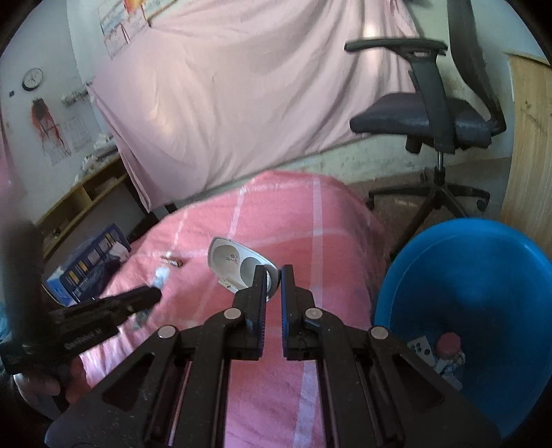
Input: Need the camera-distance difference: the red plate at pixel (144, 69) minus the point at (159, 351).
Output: I don't see the red plate anywhere in the frame.
Input: Where in the image can you see the white oval plastic case?
Output: (235, 264)
